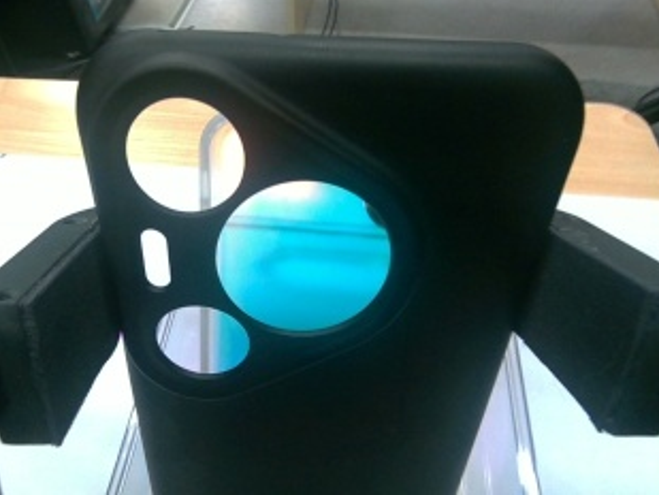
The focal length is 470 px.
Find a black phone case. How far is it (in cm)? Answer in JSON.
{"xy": [431, 124], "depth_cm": 7.3}
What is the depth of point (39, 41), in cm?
130.7
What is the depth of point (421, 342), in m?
0.089
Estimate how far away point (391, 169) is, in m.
0.076
